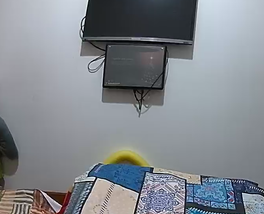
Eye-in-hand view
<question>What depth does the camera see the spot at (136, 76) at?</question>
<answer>around 1.54 meters</answer>
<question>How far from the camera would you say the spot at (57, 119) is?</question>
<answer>around 1.68 meters</answer>
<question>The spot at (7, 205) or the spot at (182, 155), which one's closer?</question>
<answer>the spot at (7, 205)</answer>
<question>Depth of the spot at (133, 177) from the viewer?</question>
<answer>around 0.91 meters</answer>
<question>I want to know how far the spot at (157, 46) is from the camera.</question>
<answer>around 1.52 meters</answer>
